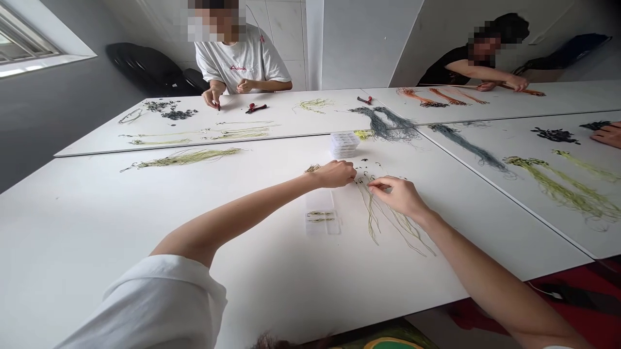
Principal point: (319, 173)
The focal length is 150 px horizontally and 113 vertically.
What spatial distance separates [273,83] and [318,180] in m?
0.91

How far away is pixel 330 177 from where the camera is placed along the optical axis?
0.31m

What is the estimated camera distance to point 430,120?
2.166 feet

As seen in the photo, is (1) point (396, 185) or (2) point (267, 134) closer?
(1) point (396, 185)

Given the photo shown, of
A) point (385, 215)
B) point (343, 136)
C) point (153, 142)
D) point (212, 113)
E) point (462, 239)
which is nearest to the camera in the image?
point (462, 239)

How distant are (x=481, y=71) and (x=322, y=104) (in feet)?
3.03

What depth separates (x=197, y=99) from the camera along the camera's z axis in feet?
2.59

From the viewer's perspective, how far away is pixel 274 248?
0.27 m

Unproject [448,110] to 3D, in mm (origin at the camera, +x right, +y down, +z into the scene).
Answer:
(615, -402, 732)

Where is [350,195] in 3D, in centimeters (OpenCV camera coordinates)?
(7.5, 7.0, 38.0)

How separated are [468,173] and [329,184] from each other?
43.6cm

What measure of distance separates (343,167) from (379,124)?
42.3cm

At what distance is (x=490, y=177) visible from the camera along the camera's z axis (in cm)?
43.7

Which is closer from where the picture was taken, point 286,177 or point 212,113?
point 286,177

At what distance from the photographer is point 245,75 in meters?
0.79

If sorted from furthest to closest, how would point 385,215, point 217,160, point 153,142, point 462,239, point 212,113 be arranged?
point 212,113, point 153,142, point 217,160, point 385,215, point 462,239

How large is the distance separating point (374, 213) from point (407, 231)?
7.6 centimetres

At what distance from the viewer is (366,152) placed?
1.662 feet

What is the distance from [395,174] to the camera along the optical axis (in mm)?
435

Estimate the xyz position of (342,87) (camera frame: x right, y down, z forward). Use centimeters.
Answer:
(14.4, -75.6, 100.2)

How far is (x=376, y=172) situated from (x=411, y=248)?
0.25m

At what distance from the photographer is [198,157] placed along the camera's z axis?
0.47m

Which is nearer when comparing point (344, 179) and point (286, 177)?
point (344, 179)
